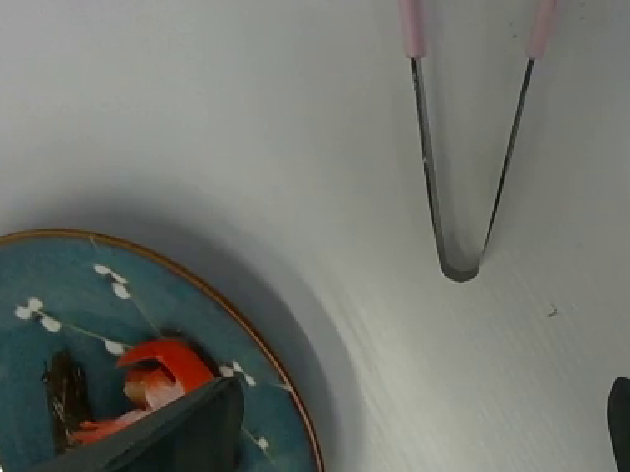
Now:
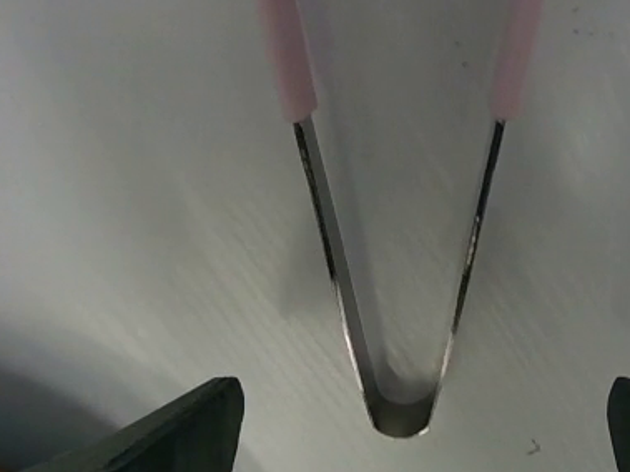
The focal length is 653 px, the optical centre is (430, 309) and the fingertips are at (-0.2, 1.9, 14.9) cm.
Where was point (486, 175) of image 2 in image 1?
[520, 98]
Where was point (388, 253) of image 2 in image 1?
[460, 157]
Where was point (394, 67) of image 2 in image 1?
[472, 31]
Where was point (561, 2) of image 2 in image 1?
out of view
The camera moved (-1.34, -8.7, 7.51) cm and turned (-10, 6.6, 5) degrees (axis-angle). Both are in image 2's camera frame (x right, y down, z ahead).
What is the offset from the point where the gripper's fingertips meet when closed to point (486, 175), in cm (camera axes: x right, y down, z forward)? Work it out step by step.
In image 1: (520, 98)
Lens distortion: small
Corrected for the turn = (520, 98) rotated by (10, -6.6, -5) degrees = (423, -39)
Disparity in y = -39 − 175 = -214 px
Pixels from centre = -39 − 309 = -348 px
Depth = (focal length × move down − pixels from centre × move ahead) ÷ disparity = (653 × (-8.7) − (-348) × 7.51) ÷ (-214) = (-5681.1 − (-2613.48)) ÷ (-214) = -3067.62 ÷ (-214) = 14.3 cm
Right of the camera = (x − centre x) × depth ÷ focal length = (486 − 430) × 14.3 ÷ 653 = 1.2 cm
Down from the camera = (y − centre y) × depth ÷ focal length = (175 − 309) × 14.3 ÷ 653 = -2.9 cm
Offset = (right, down, depth) − fingertips = (1.2, -2.9, 14.3) − (-0.2, 1.9, 14.9) = (1.4, -4.8, -0.6) cm
Between the fingers? no
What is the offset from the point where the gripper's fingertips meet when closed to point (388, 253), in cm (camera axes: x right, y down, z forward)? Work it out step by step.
In image 1: (460, 157)
Lens distortion: small
Corrected for the turn = (460, 157) rotated by (10, -6.6, -5) degrees = (365, 31)
Disparity in y = 31 − 253 = -222 px
Pixels from centre = 31 − 309 = -278 px
Depth = (focal length × move down − pixels from centre × move ahead) ÷ disparity = (653 × (-8.7) − (-278) × 7.51) ÷ (-222) = (-5681.1 − (-2087.78)) ÷ (-222) = -3593.32 ÷ (-222) = 16.2 cm
Right of the camera = (x − centre x) × depth ÷ focal length = (388 − 430) × 16.2 ÷ 653 = -1.0 cm
Down from the camera = (y − centre y) × depth ÷ focal length = (253 − 309) × 16.2 ÷ 653 = -1.4 cm
Offset = (right, down, depth) − fingertips = (-1.0, -1.4, 16.2) − (-0.2, 1.9, 14.9) = (-0.8, -3.3, 1.3) cm
Between the fingers? no
